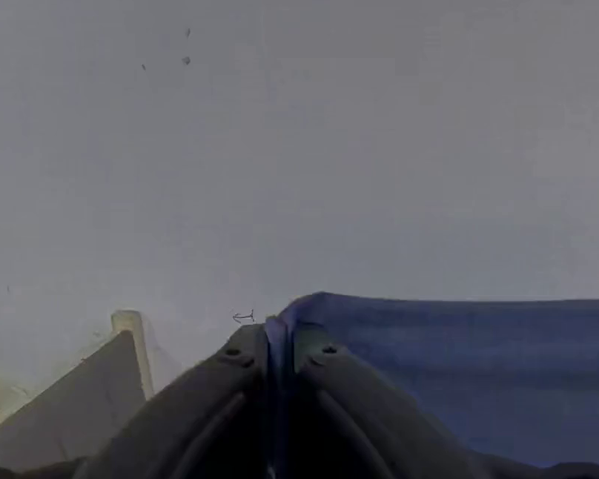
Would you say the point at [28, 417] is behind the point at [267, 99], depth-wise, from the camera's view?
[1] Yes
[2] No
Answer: 2
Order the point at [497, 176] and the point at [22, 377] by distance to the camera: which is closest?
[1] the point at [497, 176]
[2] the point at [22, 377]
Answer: 1
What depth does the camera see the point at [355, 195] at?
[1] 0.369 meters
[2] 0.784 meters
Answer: 2
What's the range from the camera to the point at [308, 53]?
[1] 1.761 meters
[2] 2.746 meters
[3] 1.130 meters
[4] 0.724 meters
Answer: 4
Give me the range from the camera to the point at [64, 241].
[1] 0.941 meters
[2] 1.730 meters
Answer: 1
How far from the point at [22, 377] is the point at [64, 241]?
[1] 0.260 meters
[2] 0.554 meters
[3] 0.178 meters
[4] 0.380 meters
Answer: 2
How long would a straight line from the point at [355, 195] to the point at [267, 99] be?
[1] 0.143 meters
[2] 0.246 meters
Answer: 2
